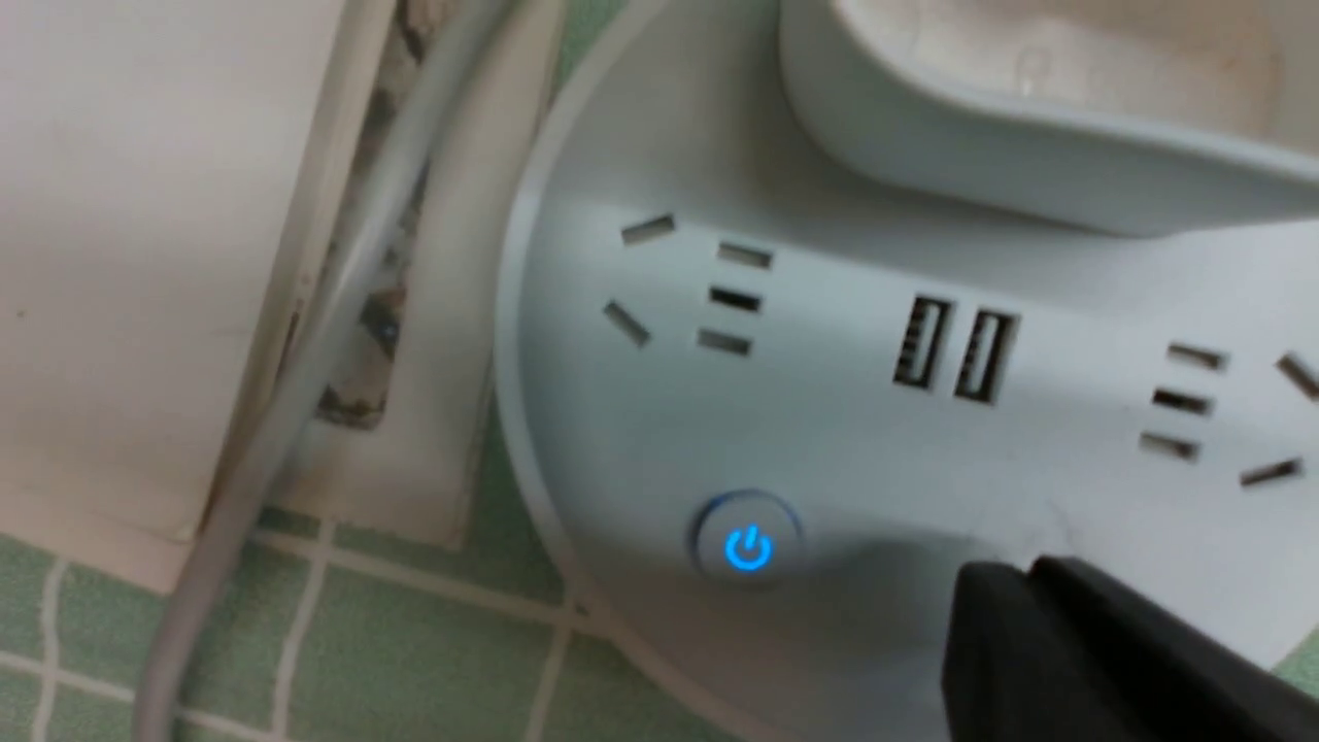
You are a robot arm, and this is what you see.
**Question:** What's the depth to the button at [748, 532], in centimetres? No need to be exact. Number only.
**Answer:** 13

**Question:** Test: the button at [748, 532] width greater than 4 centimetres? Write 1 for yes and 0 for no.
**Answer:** 0

